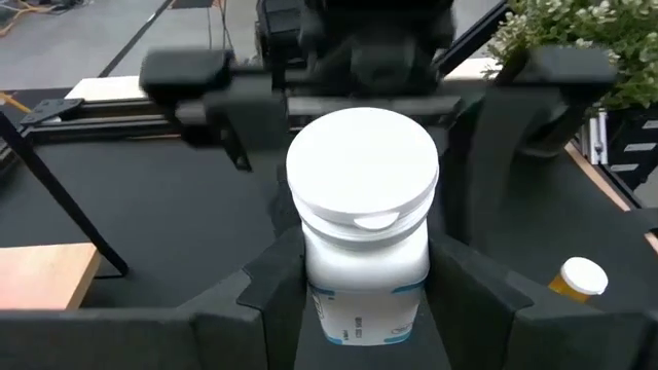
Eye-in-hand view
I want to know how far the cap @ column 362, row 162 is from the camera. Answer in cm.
Depth: 8.2 cm.
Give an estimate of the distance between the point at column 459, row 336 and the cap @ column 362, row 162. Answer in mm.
Estimated: 47 mm.
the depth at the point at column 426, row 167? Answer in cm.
7.9 cm.
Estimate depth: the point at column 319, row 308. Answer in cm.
About 11.2 cm.
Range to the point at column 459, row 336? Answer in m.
I'd estimate 0.078 m.
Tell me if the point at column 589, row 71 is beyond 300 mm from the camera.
no
